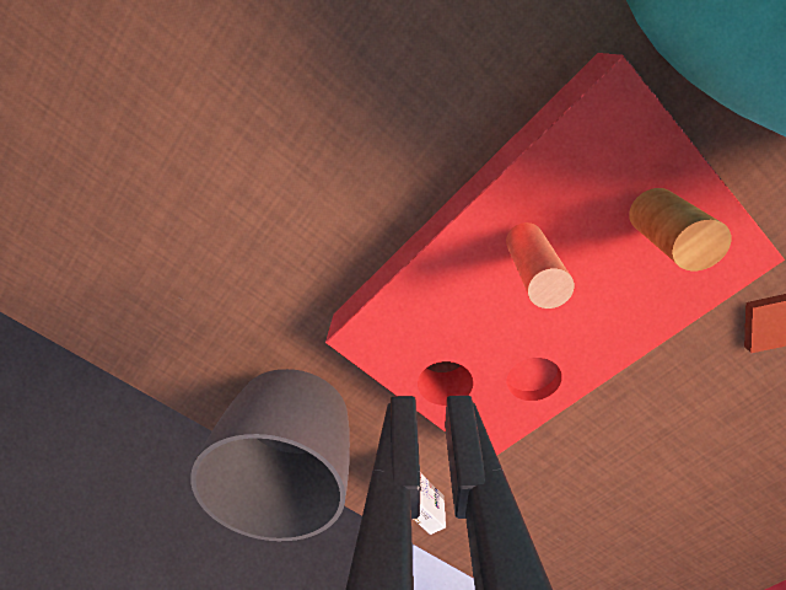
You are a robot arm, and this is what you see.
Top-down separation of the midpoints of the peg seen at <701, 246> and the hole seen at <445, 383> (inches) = 5.1 in
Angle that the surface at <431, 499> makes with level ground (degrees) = 90 deg
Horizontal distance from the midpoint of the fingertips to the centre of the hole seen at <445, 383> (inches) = 2.9 in
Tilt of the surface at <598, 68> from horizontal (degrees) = 90 deg
